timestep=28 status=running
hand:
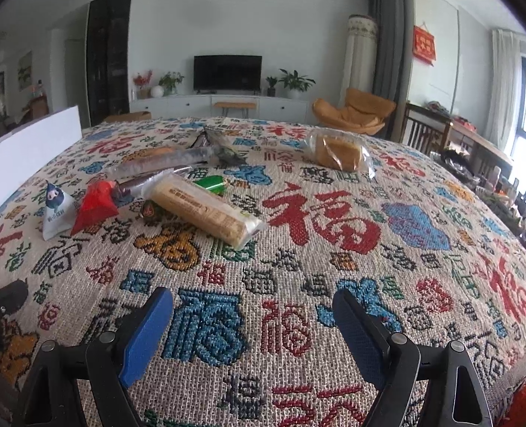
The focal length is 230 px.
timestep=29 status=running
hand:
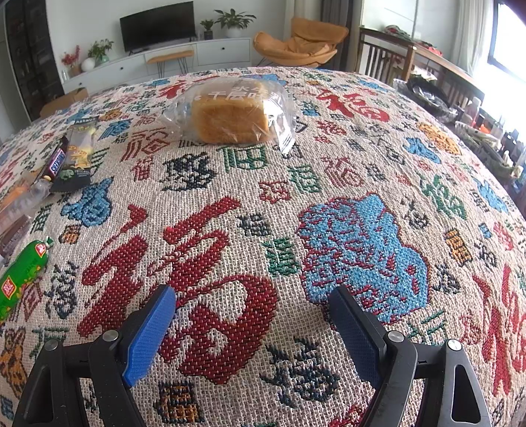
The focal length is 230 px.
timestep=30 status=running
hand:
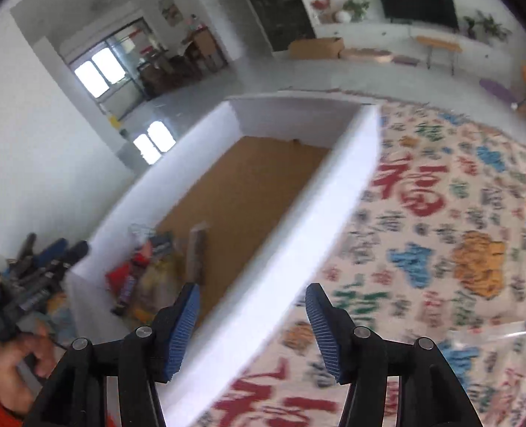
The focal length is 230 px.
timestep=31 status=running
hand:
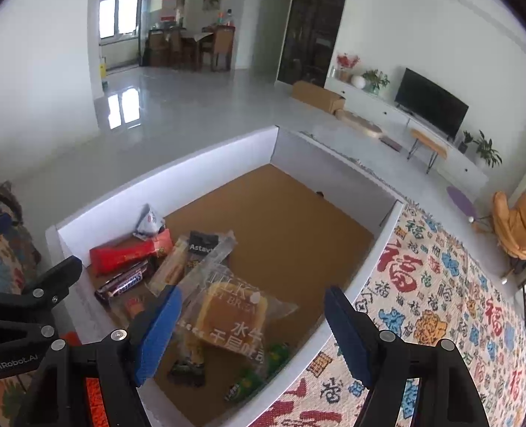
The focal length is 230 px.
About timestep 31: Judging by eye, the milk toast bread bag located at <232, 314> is 0.216 m from the camera.
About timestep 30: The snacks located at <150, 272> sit 0.325 m from the camera.
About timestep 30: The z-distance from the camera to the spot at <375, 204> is 0.278 m.
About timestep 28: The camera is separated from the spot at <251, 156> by 0.328 m.
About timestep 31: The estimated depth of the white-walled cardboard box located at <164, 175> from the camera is 0.320 m.
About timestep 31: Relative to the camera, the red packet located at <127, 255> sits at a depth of 0.280 m.
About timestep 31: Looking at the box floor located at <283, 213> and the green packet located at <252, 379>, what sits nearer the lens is the green packet.
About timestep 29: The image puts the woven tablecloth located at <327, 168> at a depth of 0.177 m.
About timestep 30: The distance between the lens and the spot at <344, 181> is 0.250 m.
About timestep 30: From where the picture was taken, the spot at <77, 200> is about 1.380 m away.
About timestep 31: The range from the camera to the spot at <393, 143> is 2.221 m.
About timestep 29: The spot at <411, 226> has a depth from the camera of 0.141 m.
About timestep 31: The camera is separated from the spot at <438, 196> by 1.668 m.
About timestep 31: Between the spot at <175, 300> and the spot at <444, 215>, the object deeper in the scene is the spot at <444, 215>.
